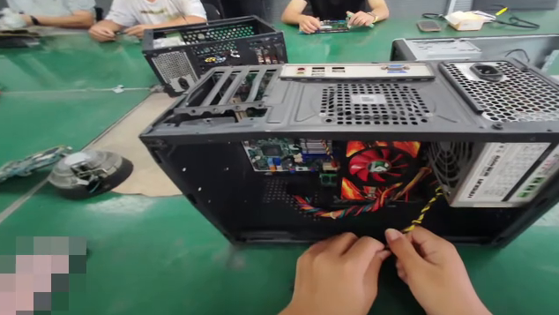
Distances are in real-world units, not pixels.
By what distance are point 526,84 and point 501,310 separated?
0.34 m

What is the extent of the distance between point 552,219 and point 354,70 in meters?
0.40

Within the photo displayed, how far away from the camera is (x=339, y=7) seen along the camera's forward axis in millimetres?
1327

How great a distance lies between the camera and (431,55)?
515 mm

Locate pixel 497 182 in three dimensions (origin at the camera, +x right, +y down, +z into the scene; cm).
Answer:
(19.5, 3.0, 23.1)

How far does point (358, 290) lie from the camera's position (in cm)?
28.6

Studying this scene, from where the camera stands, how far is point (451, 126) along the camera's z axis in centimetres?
18.3

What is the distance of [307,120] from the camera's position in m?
0.21

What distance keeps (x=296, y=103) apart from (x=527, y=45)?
0.74m

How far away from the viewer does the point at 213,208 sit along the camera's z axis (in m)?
0.36

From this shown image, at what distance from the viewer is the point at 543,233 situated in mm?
355

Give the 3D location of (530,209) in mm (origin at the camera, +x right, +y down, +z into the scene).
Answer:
(246, 68, 254)

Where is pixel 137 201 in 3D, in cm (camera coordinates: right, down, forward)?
(-23.0, 8.9, 52.3)

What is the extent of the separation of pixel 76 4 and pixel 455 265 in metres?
2.62

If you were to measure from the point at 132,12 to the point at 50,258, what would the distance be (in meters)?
1.81

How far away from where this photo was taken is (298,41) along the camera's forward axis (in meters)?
1.07

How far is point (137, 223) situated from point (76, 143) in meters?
0.41

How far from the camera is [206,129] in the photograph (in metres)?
0.22
